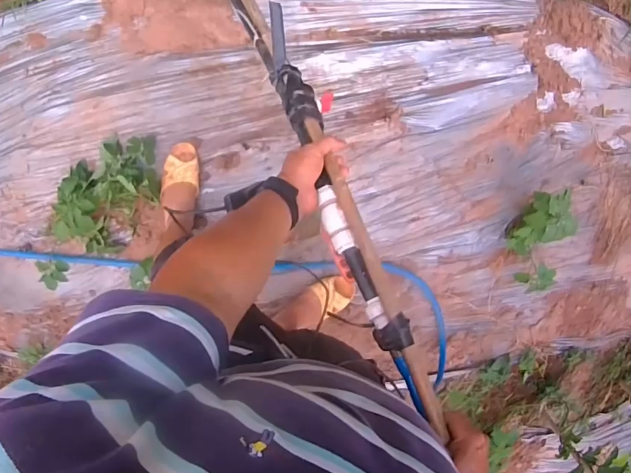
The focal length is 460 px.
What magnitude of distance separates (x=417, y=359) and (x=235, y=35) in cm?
100.9

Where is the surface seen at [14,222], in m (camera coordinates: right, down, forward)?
(-0.878, -0.006, 1.137)

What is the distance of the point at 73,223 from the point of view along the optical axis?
40.43 inches

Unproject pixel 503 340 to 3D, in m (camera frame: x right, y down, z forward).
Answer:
(0.598, 0.349, 1.348)

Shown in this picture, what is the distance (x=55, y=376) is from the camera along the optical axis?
215mm

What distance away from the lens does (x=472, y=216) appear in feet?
4.301

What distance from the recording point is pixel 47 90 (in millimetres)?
1069

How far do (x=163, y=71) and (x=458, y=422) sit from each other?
42.09 inches

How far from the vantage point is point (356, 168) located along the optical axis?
125.1cm

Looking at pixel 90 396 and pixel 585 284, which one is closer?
pixel 90 396

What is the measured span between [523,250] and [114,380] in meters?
1.248

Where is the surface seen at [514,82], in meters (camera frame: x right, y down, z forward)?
(0.625, -0.445, 1.254)

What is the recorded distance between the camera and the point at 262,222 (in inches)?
19.99

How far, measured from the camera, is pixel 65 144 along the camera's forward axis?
3.658 feet

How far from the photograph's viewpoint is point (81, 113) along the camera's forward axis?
1094 millimetres

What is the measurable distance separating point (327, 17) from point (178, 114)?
48.9cm

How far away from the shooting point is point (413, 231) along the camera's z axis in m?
1.272

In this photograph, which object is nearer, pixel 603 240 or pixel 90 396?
pixel 90 396

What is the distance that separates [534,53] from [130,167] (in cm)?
123.9

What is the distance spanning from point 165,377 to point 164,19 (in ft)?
3.667
